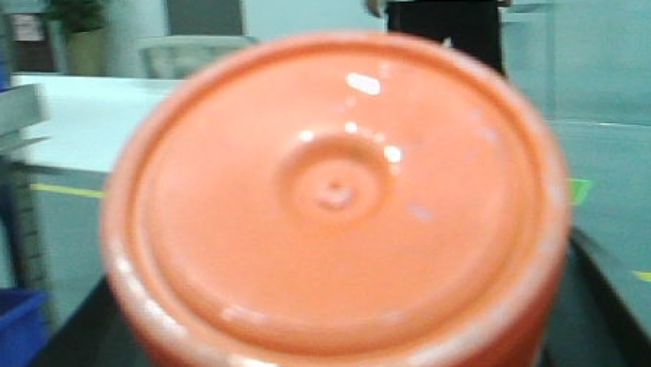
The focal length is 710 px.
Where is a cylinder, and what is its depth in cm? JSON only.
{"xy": [337, 215], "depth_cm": 7.8}
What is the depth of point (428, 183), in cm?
8.0
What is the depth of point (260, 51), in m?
0.10
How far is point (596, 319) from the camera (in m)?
0.09
